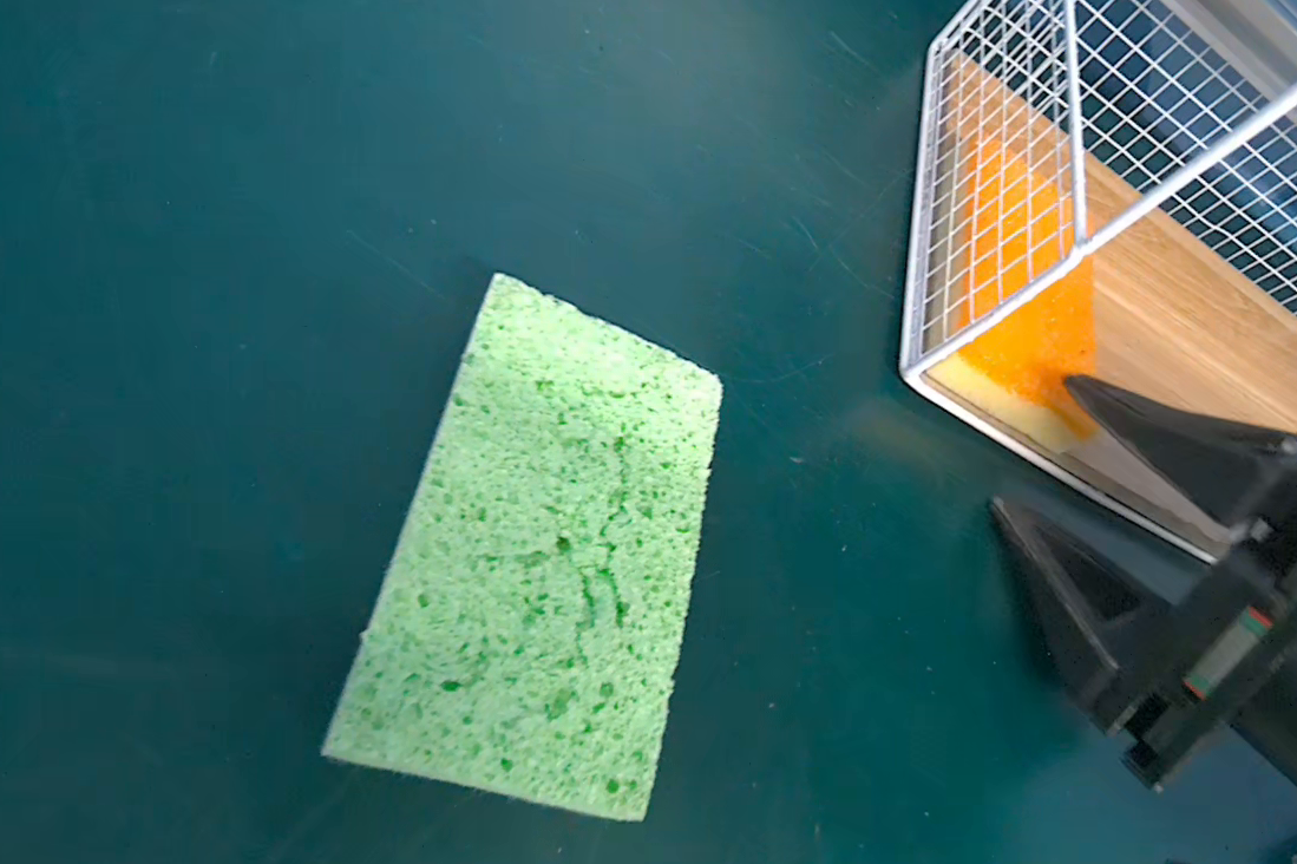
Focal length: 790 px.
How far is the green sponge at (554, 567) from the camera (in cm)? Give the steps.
Actual size: about 11.0 cm
Edges: (481, 787), (632, 335)
Apparent size = sqrt((632 - 481)^2 + (787 - 335)^2) = 477 px
Depth = focal length * actual size / apparent size = 790 * 11.0 / 477 = 18.2 cm
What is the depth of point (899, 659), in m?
0.26
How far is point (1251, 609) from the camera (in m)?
0.20
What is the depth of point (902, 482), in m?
0.28
